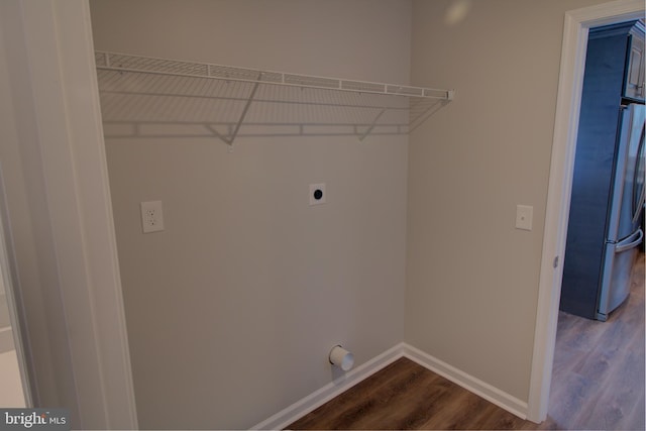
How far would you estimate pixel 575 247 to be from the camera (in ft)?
10.4

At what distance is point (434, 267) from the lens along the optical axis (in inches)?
94.3

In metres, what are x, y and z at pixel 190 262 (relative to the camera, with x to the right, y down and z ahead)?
(-0.55, 0.20, 1.56)

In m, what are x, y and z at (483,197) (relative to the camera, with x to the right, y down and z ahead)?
(0.89, -0.10, 2.09)

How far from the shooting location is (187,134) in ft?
4.84

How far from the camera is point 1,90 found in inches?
15.4

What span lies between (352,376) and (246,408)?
74cm

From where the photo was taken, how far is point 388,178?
2320 millimetres

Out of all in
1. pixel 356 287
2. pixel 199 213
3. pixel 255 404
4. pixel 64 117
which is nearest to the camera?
pixel 64 117

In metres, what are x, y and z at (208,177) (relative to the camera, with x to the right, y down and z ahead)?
(-0.47, -0.16, 1.55)

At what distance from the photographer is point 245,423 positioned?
1.88m

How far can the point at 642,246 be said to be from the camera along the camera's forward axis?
16.5 feet

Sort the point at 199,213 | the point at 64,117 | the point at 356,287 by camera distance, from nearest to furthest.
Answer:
the point at 64,117 < the point at 199,213 < the point at 356,287

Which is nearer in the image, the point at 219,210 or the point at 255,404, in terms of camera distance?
the point at 219,210

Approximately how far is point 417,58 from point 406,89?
0.19 m

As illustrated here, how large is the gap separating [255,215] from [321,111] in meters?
0.63

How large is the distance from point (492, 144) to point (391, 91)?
0.65 metres

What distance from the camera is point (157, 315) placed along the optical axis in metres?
1.51

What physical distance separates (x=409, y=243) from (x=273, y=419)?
1.33m

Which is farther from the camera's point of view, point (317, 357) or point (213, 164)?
point (317, 357)

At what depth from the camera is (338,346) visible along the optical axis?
222cm

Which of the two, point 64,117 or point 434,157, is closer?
point 64,117

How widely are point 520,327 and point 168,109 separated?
2.02m
